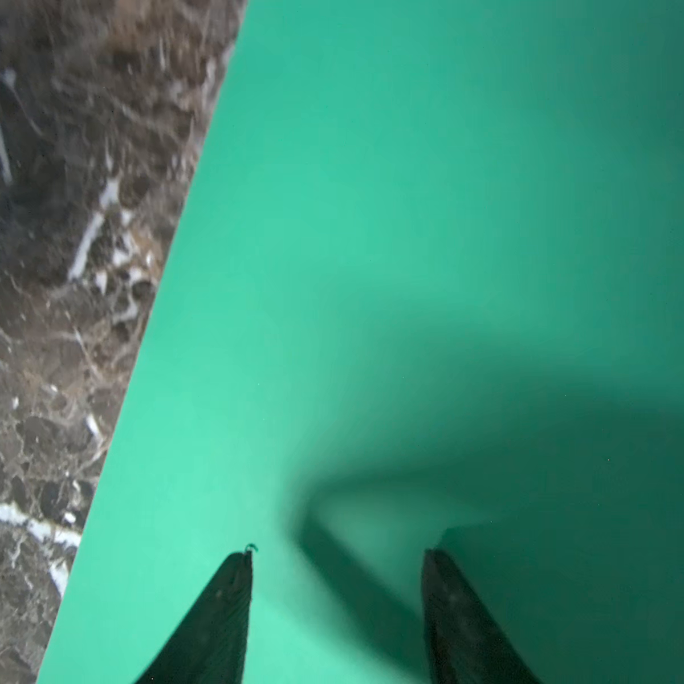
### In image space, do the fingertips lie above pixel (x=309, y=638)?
yes

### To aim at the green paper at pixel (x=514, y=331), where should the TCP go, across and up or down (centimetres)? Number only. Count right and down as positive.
(4.2, -5.1)

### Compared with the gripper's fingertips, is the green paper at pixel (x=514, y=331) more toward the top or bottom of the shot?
top

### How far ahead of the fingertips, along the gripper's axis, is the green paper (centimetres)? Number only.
2.0

